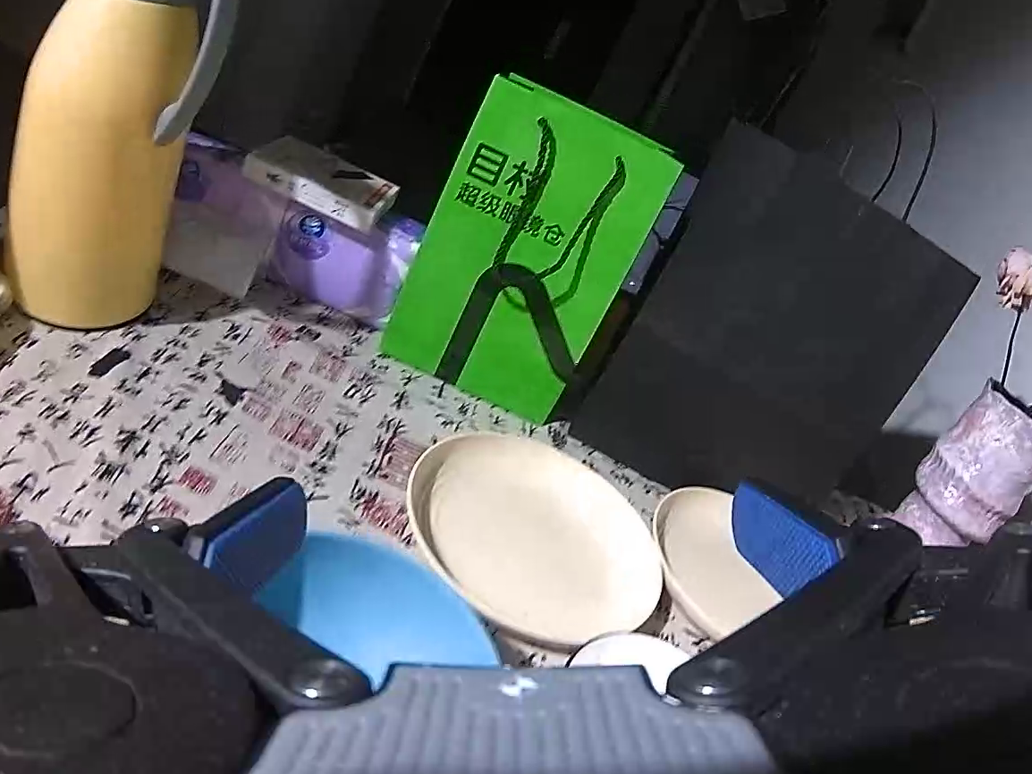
[request] Fingers open to 0.07 metres. Is the bright green paper bag seen at (551, 201) too wide for them?
[reply] yes
[request] Tell me the move, in the camera's own directions (left/right, up/down, forward/back), that brings the bright green paper bag seen at (551, 201) to where the round cream plate seen at (714, 584) is. (in m) Count right and down and forward as positive.
[reply] 0.140, 0.325, -0.027
[request] To bring the bright green paper bag seen at (551, 201) over to the large white plate seen at (521, 528), does the robot need to move it down or up in the image?
[reply] down
